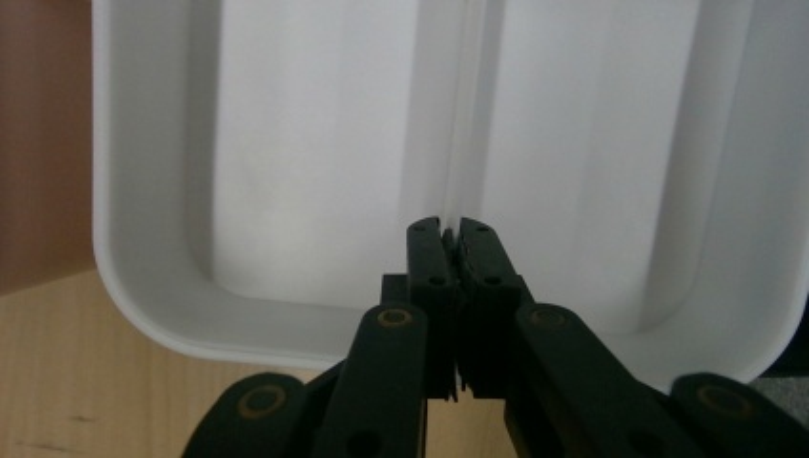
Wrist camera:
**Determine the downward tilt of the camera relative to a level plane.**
82°

